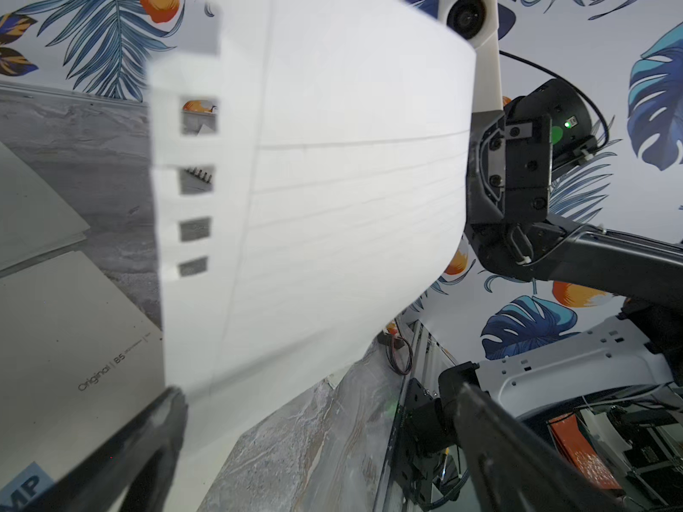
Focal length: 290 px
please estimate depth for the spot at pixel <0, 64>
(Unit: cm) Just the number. 36.7
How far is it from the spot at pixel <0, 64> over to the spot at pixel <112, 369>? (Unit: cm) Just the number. 45.8
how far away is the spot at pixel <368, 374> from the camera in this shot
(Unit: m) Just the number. 0.525
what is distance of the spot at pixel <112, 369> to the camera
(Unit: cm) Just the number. 27.0
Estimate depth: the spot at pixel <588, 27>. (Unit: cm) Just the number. 51.1
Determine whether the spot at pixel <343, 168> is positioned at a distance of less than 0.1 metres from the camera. yes
